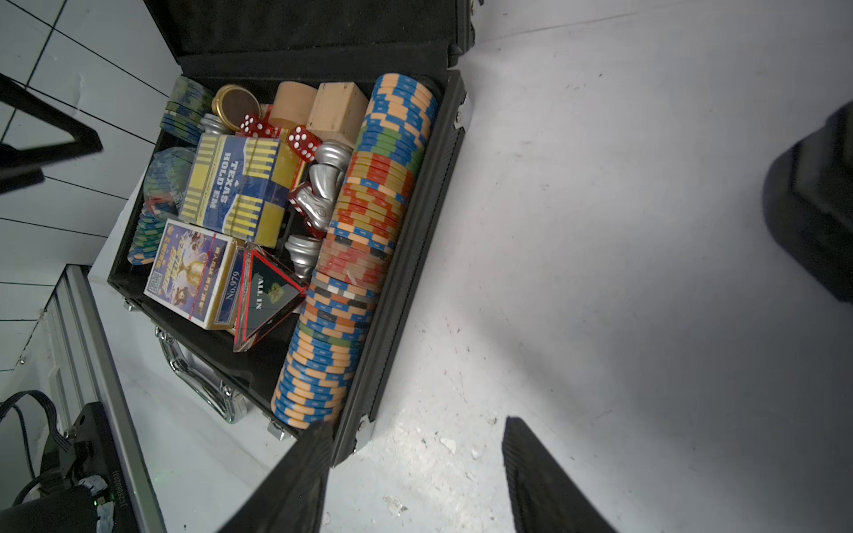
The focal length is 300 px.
Is the black case near (253, 43) at a distance of less than 70cm from the tips of the gripper fingers?

Yes.

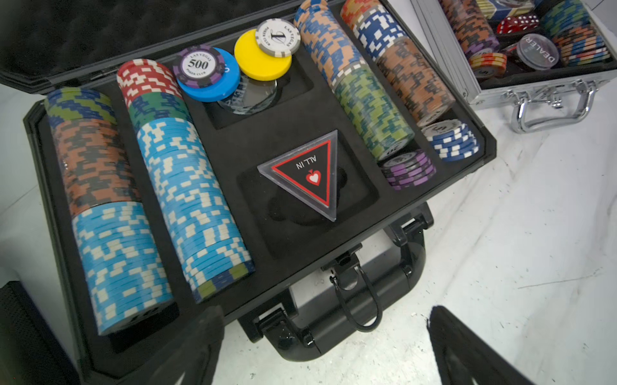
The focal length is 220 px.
Is the chrome handle at a distance of less than 21cm from the tips of the gripper fingers?

No.

